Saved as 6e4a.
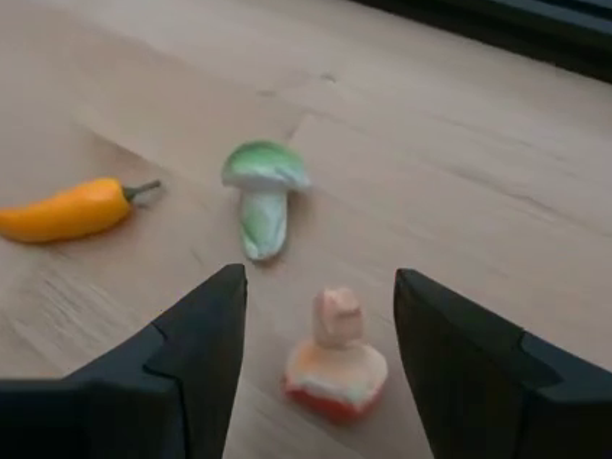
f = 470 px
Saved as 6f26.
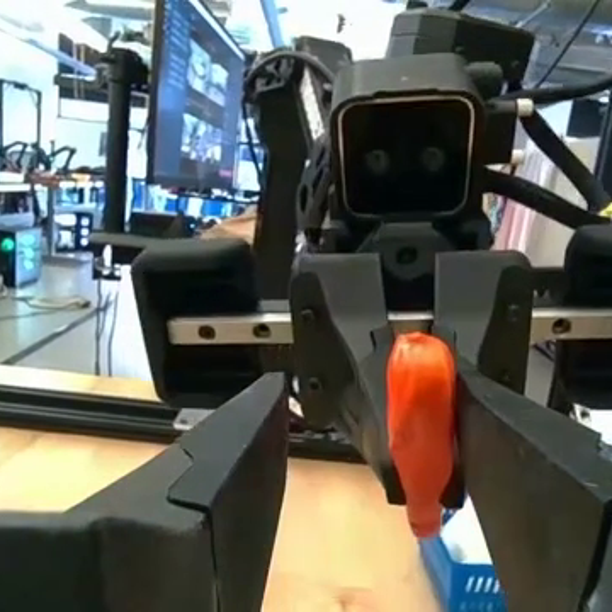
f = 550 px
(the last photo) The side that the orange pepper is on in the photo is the right.
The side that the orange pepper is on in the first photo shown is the left.
